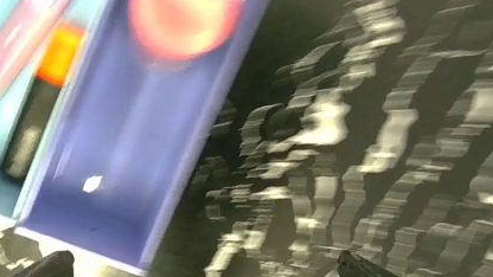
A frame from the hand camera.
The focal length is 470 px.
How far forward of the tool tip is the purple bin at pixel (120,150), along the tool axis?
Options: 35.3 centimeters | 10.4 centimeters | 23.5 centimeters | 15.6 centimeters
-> 15.6 centimeters
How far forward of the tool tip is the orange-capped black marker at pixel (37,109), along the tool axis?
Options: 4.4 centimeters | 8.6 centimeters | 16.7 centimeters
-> 16.7 centimeters
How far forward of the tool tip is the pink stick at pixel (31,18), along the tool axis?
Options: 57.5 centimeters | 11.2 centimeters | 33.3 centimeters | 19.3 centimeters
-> 19.3 centimeters
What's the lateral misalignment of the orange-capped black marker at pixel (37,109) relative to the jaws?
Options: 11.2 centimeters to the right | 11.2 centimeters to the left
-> 11.2 centimeters to the left
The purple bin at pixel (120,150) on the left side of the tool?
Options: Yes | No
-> Yes
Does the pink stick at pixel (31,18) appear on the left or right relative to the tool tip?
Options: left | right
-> left
